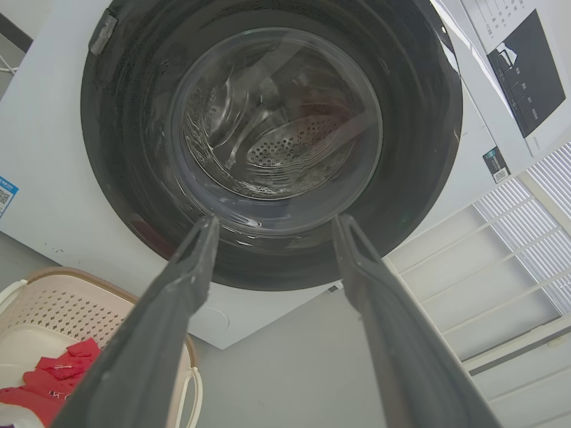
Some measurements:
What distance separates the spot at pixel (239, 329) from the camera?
approximately 26.4 inches

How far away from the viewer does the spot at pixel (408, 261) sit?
approximately 74.0 inches

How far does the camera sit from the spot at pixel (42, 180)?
approximately 17.2 inches

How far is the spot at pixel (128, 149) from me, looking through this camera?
approximately 15.3 inches

